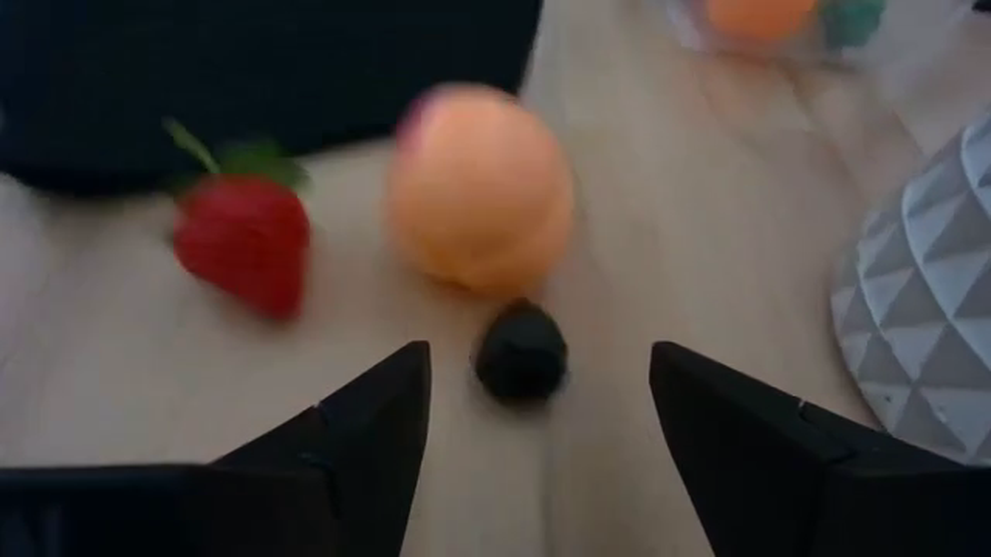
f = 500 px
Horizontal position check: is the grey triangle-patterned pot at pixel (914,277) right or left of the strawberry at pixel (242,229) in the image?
right

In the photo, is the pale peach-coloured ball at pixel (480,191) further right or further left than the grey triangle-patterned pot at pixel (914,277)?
left

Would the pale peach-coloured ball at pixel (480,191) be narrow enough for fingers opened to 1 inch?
no

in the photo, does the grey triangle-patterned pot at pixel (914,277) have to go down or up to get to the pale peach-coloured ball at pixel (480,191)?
up

